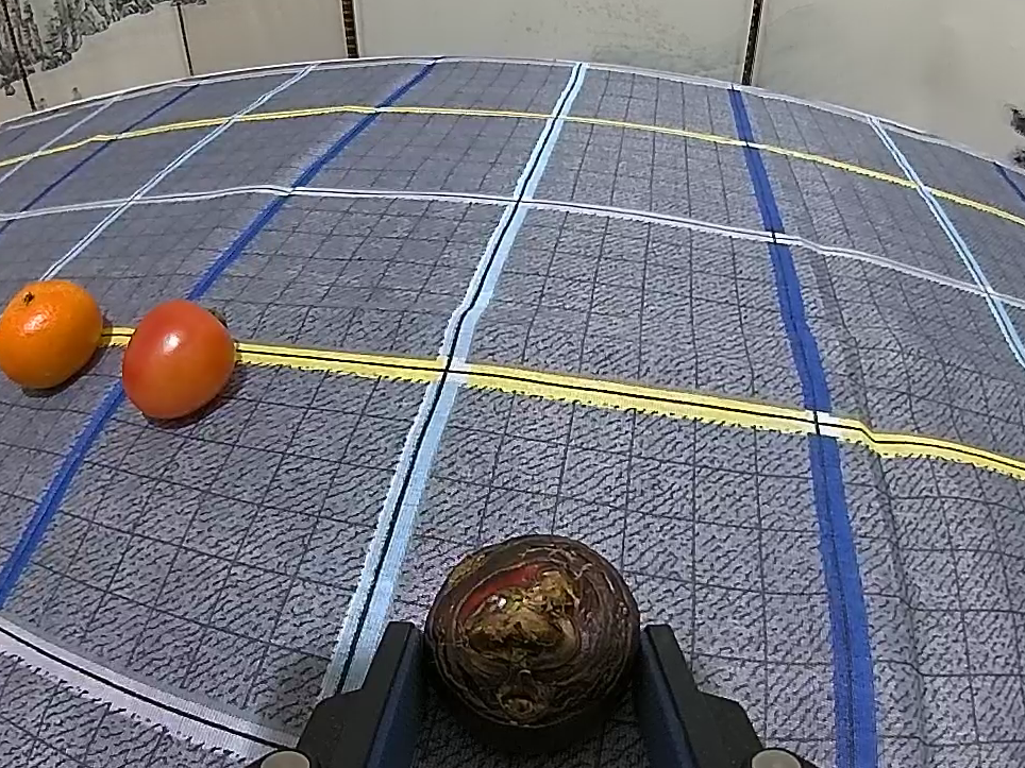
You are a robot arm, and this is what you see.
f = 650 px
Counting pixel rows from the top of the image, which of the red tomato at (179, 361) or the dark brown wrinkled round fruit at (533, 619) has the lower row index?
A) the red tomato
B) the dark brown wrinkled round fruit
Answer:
A) the red tomato
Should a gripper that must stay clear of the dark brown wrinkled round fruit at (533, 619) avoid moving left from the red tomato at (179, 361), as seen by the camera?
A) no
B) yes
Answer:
A) no
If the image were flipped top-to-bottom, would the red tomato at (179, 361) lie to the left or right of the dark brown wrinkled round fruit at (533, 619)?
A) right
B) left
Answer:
B) left
